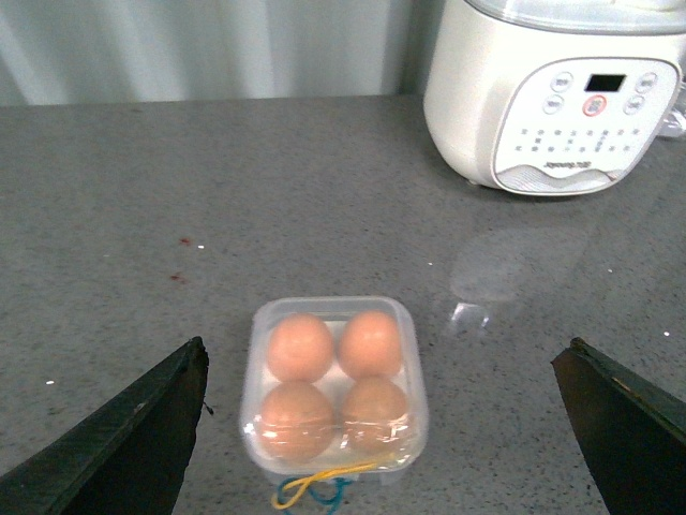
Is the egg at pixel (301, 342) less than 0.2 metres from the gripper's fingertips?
Yes.
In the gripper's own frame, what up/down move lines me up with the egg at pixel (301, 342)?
Down 0.091 metres.
